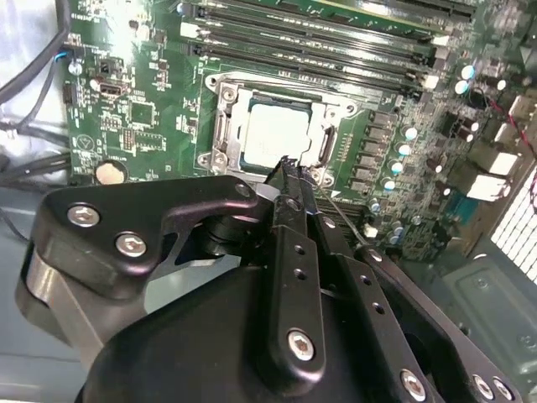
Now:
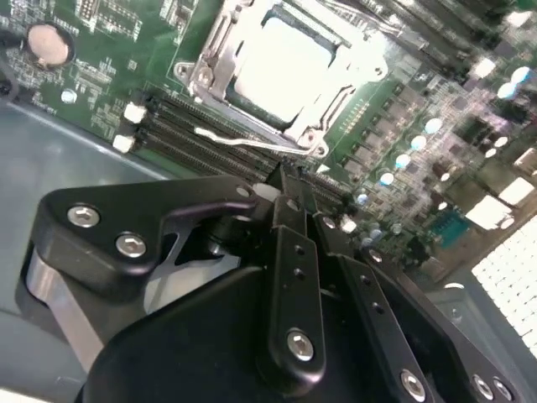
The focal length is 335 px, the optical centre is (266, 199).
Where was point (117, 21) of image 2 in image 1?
[149, 143]
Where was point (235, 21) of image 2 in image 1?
[229, 115]
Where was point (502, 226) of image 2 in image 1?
[504, 194]
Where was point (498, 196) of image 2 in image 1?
[489, 171]
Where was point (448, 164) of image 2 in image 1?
[439, 156]
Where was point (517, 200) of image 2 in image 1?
[507, 170]
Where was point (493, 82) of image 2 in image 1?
[449, 83]
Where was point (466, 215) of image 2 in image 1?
[468, 194]
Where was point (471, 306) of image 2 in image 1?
[498, 271]
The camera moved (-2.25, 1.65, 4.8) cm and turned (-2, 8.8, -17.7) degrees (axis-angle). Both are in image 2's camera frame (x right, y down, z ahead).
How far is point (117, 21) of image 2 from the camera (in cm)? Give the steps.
In image 1: (149, 143)
Lens distortion: small
Without the rotation = (149, 143) rotated by (2, -8.8, 17.7) degrees = (114, 83)
Disparity in y = 83 − 21 = 62 px
Pixels from centre = 83 − 199 = -116 px
Depth = (focal length × move down − pixels from centre × move ahead) / disparity = (335 × 1.65 − (-116) × 4.8) / 62 = (552.75 − (-556.8)) / 62 = 1109.55 / 62 = 17.9 cm
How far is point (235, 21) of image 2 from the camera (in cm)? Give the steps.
In image 1: (229, 115)
Lens distortion: small
Without the rotation = (229, 115) rotated by (2, -8.8, 17.7) degrees = (206, 85)
Disparity in y = 85 − 21 = 64 px
Pixels from centre = 85 − 199 = -114 px
Depth = (focal length × move down − pixels from centre × move ahead) / disparity = (335 × 1.65 − (-114) × 4.8) / 64 = (552.75 − (-547.2)) / 64 = 1099.95 / 64 = 17.2 cm
